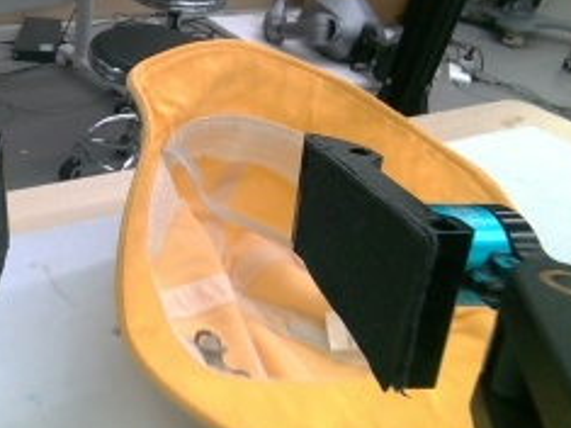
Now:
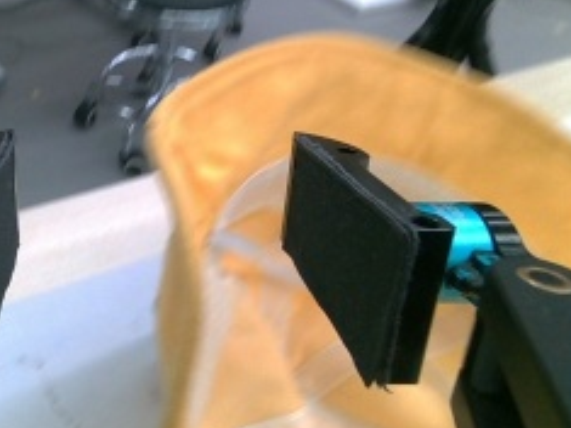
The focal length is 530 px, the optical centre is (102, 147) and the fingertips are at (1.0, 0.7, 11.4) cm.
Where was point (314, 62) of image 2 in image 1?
[231, 54]
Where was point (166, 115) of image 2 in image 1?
[137, 77]
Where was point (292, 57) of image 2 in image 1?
[219, 50]
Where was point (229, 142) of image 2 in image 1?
[176, 95]
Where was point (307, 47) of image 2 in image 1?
[231, 45]
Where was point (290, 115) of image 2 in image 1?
[215, 86]
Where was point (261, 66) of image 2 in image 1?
[197, 53]
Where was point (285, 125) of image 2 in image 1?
[213, 91]
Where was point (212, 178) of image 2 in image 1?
[165, 112]
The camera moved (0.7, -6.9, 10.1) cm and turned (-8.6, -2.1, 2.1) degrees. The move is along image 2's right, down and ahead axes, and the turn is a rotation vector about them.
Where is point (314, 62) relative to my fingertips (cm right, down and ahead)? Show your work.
In image 1: (231, 54)
Lens distortion: small
Without the rotation = (231, 54) rotated by (8.6, 2.1, -2.1) degrees = (252, -38)
Parallax in y = -38 - 62 = -100 px
Pixels from centre = -38 - 147 = -185 px
Depth = (focal length · move down - pixels from centre · move ahead) / parallax = (530 · (-6.9) - (-185) · 10.1) / (-100) = (-3657 - (-1868.5)) / (-100) = -1788.5 / (-100) = 17.9 cm
Right of the camera = (x - centre x) · depth / focal length = (314 - 102) · 17.9 / 530 = 7.2 cm
Down from the camera = (y - centre y) · depth / focal length = (62 - 147) · 17.9 / 530 = -2.9 cm
From the fingertips = (right, down, depth) - fingertips = (7.2, -2.9, 17.9) - (1.0, 0.7, 11.4) = (6.2, -3.6, 6.5) cm
Is that point where the fingertips would close? no
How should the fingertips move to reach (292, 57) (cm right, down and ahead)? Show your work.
In image 1: (219, 50)
Lens distortion: small
Without the rotation = (219, 50) rotated by (8.6, 2.1, -2.1) degrees = (239, -41)
Parallax in y = -41 - 57 = -98 px
Pixels from centre = -41 - 147 = -188 px
Depth = (focal length · move down - pixels from centre · move ahead) / parallax = (530 · (-6.9) - (-188) · 10.1) / (-98) = (-3657 - (-1898.8)) / (-98) = -1758.2 / (-98) = 17.9 cm
Right of the camera = (x - centre x) · depth / focal length = (292 - 102) · 17.9 / 530 = 6.4 cm
Down from the camera = (y - centre y) · depth / focal length = (57 - 147) · 17.9 / 530 = -3.0 cm
From the fingertips = (right, down, depth) - fingertips = (6.4, -3.0, 17.9) - (1.0, 0.7, 11.4) = (5.4, -3.7, 6.5) cm
Is that point where the fingertips would close? no
